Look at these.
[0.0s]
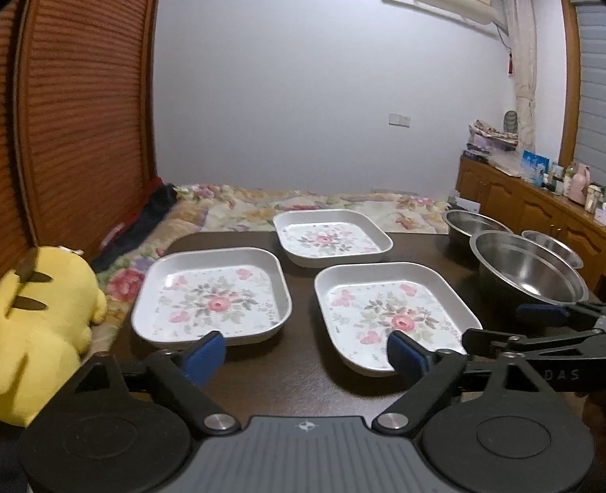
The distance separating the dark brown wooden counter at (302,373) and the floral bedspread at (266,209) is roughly 109 centimetres.
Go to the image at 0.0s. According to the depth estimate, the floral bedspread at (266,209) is 126 centimetres from the camera.
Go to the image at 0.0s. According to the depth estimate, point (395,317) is 27 centimetres from the camera.
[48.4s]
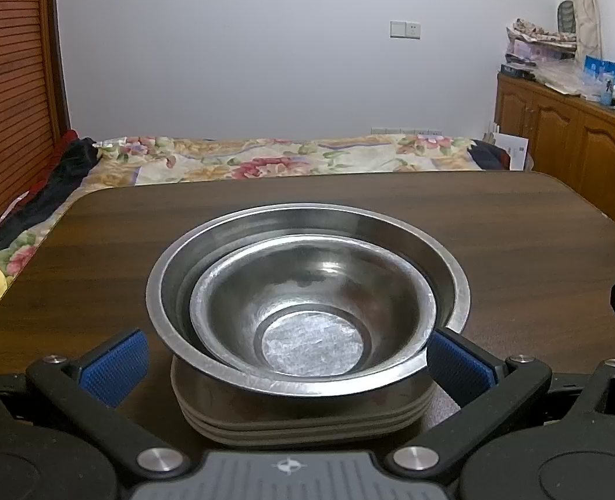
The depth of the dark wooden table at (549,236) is 42 centimetres.
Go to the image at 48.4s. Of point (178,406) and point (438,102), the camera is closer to point (178,406).
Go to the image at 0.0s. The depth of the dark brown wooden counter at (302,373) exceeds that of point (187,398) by 15 centimetres.
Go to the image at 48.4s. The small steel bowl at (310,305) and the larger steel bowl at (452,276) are 9 centimetres apart.
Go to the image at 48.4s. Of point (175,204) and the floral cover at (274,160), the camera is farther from the floral cover at (274,160).
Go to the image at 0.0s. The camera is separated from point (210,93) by 179 centimetres.
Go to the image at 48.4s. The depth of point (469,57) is 210 centimetres.
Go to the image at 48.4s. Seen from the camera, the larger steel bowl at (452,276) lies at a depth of 24 centimetres.
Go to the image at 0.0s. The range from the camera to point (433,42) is 166 centimetres.
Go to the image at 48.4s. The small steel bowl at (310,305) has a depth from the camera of 28 centimetres.
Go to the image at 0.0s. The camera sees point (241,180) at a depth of 210 centimetres.
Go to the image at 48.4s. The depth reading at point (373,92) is 217 centimetres.
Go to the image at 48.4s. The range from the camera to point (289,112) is 218 centimetres.
